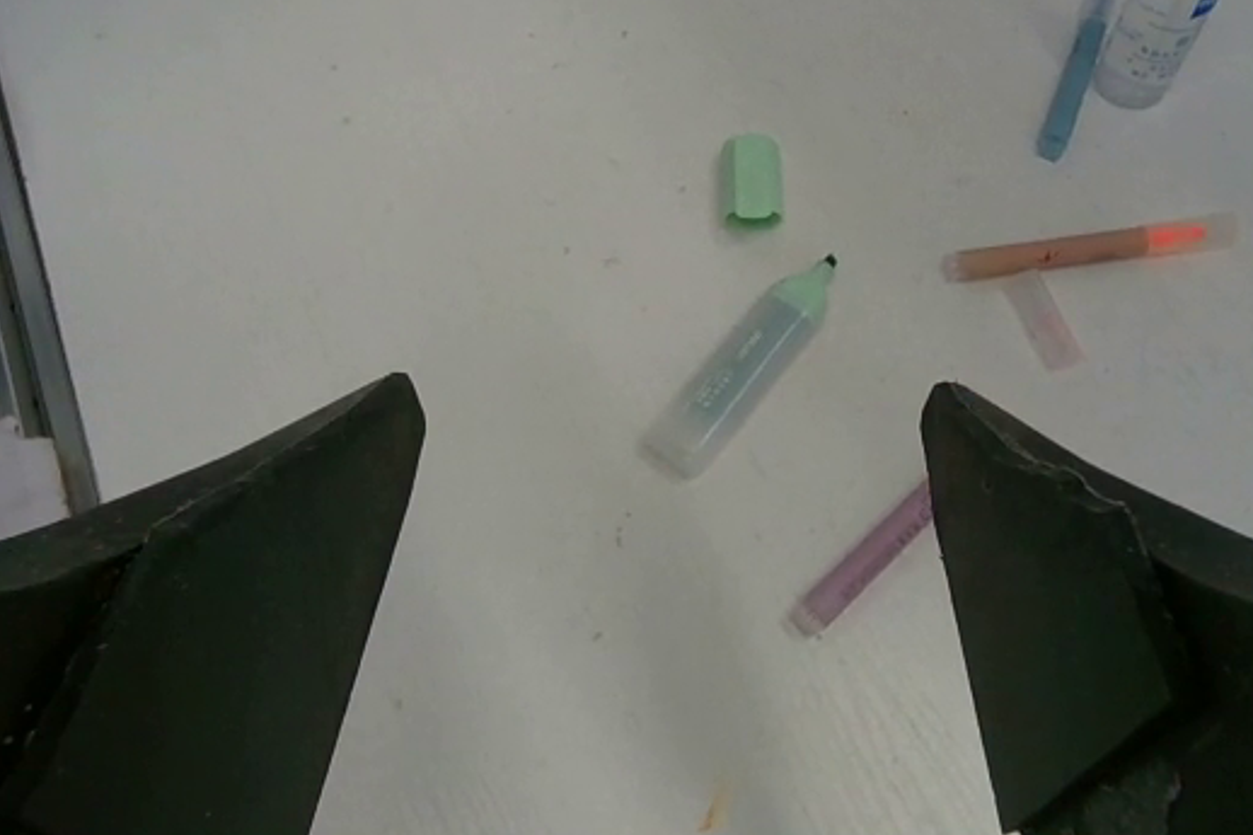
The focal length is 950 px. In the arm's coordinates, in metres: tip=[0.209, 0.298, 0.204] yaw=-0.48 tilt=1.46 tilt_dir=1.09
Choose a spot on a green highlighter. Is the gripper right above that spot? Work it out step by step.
Green highlighter: pixel (722, 395)
Spot straight below the gripper: (696, 664)
Error right in the picture ≈ 0.008 m
Error up in the picture ≈ 0.089 m
Picture right, in the arm's axes = (cos(yaw), sin(yaw)) = (cos(-0.48), sin(-0.48)) = (0.887, -0.462)
Picture up, in the arm's axes = (-sin(yaw), cos(yaw)) = (0.462, 0.887)
Move = error right * picture right + error up * picture up = 0.008 * (0.887, -0.462) + 0.089 * (0.462, 0.887) = (0.048, 0.075) m
Target = tip + move = (0.209, 0.298) + (0.048, 0.075) = (0.257, 0.373) m
Distance to move = sqrt(0.048^2 + 0.075^2) = 0.089 m
Lined up (within 0.02 m)? 0.089 >= 0.02, so no
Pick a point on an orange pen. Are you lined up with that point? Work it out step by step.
Orange pen: pixel (1196, 235)
Spot straight below the gripper: (696, 664)
Error right in the picture ≈ 0.199 m
Error up in the picture ≈ 0.162 m
Picture right, in the arm's axes = (cos(yaw), sin(yaw)) = (cos(-0.48), sin(-0.48)) = (0.887, -0.462)
Picture up, in the arm's axes = (-sin(yaw), cos(yaw)) = (0.462, 0.887)
Move = error right * picture right + error up * picture up = 0.199 * (0.887, -0.462) + 0.162 * (0.462, 0.887) = (0.251, 0.052) m
Target = tip + move = (0.209, 0.298) + (0.251, 0.052) = (0.460, 0.350) m
Distance to move = sqrt(0.251^2 + 0.052^2) = 0.256 m
Lined up (within 0.02 m)? 0.256 >= 0.02, so no
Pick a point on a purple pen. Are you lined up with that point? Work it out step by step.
Purple pen: pixel (910, 516)
Spot straight below the gripper: (696, 664)
Error right in the picture ≈ 0.072 m
Error up in the picture ≈ 0.046 m
Picture right, in the arm's axes = (cos(yaw), sin(yaw)) = (cos(-0.48), sin(-0.48)) = (0.887, -0.462)
Picture up, in the arm's axes = (-sin(yaw), cos(yaw)) = (0.462, 0.887)
Move = error right * picture right + error up * picture up = 0.072 * (0.887, -0.462) + 0.046 * (0.462, 0.887) = (0.085, 0.008) m
Target = tip + move = (0.209, 0.298) + (0.085, 0.008) = (0.294, 0.306) m
Distance to move = sqrt(0.085^2 + 0.008^2) = 0.085 m
Lined up (within 0.02 m)? 0.085 >= 0.02, so no
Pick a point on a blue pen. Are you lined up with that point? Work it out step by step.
Blue pen: pixel (1055, 134)
Spot straight below the gripper: (696, 664)
Error right in the picture ≈ 0.151 m
Error up in the picture ≈ 0.213 m
Picture right, in the arm's axes = (cos(yaw), sin(yaw)) = (cos(-0.48), sin(-0.48)) = (0.887, -0.462)
Picture up, in the arm's axes = (-sin(yaw), cos(yaw)) = (0.462, 0.887)
Move = error right * picture right + error up * picture up = 0.151 * (0.887, -0.462) + 0.213 * (0.462, 0.887) = (0.232, 0.119) m
Target = tip + move = (0.209, 0.298) + (0.232, 0.119) = (0.441, 0.417) m
Distance to move = sqrt(0.232^2 + 0.119^2) = 0.261 m
Lined up (within 0.02 m)? 0.261 >= 0.02, so no
